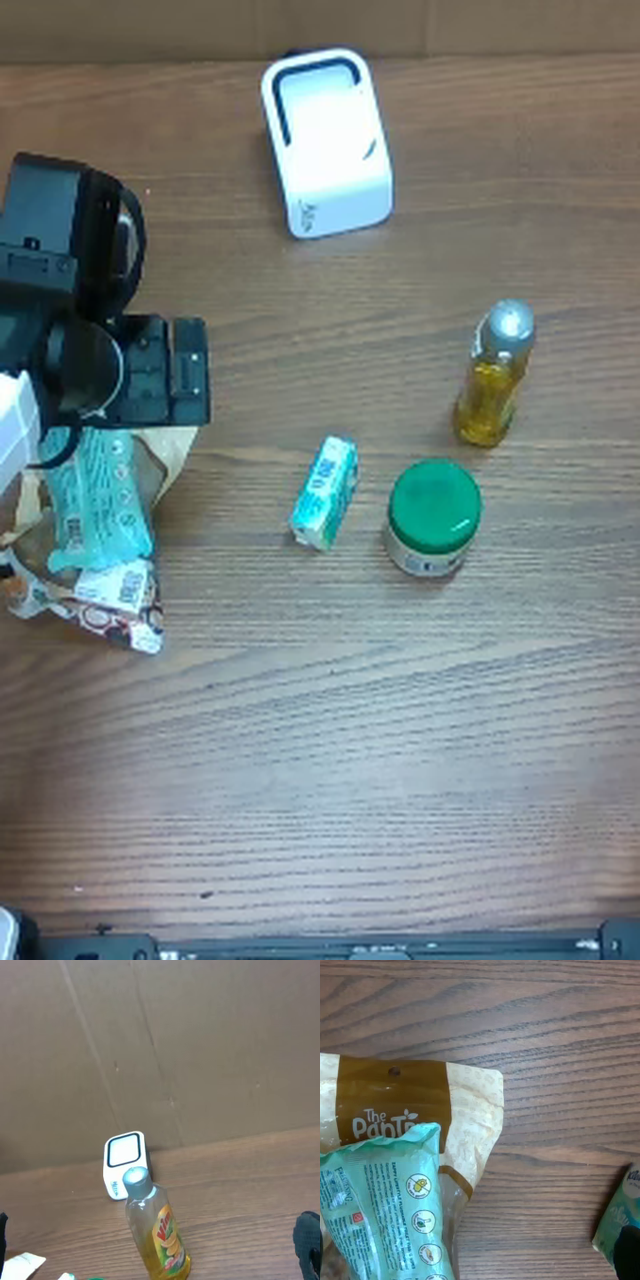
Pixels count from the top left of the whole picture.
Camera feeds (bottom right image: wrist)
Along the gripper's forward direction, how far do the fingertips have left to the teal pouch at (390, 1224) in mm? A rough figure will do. 51 mm.
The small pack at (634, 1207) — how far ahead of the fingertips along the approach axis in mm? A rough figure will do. 93 mm.
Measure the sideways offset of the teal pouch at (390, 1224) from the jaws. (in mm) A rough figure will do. Left: 38 mm.
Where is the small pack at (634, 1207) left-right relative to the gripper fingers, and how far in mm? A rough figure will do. Right: 116 mm.
